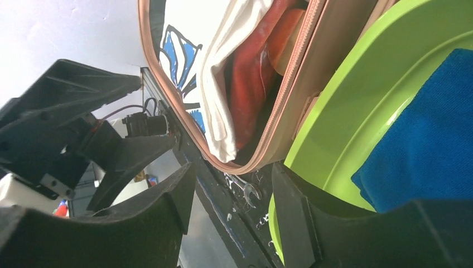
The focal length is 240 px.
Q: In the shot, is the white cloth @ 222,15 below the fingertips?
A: No.
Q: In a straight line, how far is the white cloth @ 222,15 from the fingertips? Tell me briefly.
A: Around 4.6 inches, I'd say.
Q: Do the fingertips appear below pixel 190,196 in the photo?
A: No.
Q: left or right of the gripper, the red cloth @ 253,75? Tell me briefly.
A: Should be right.
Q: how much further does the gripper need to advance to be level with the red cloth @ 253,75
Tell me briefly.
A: 4.3 inches forward.
